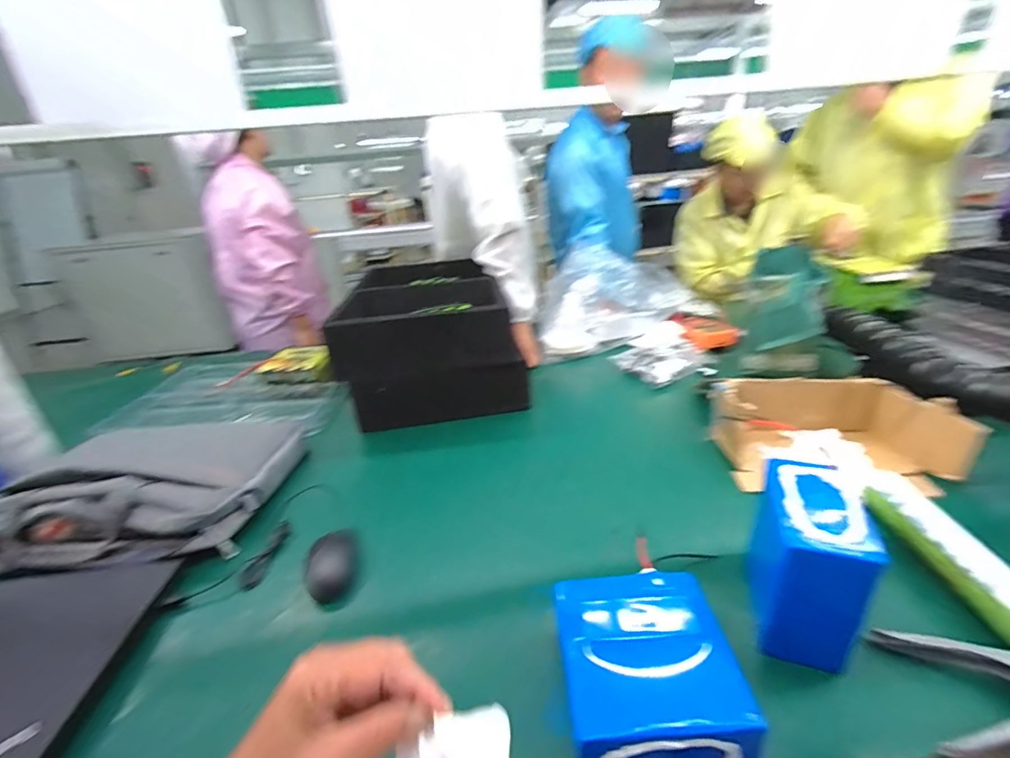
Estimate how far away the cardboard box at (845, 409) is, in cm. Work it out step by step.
Opposite edges: (708, 432), (987, 437)
Physical span: about 45.0 cm
Span in the image = sqrt((987 - 708)^2 + (437 - 432)^2) = 279 px
Focal length: about 450 px
Depth = focal length * physical span / span in the image = 450 * 45.0 / 279 = 72.6 cm
